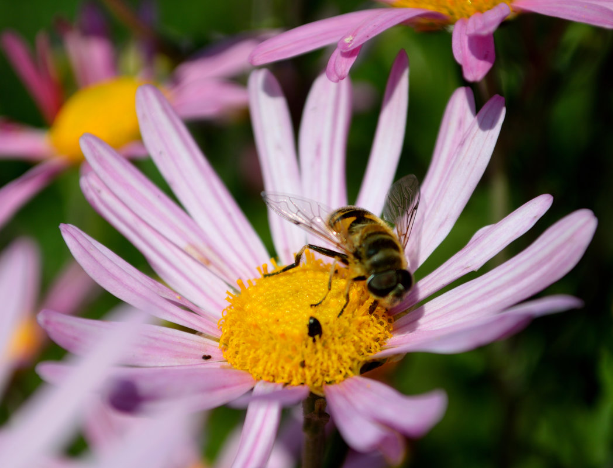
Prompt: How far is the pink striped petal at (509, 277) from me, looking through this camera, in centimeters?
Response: 11.9 cm

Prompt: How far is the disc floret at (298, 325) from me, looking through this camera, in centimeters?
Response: 13.1 cm

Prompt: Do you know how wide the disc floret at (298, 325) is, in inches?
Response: 0.7 in

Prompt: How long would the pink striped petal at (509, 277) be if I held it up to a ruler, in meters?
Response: 0.022 m

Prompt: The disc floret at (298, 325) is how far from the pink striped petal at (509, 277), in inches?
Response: 1.0 in

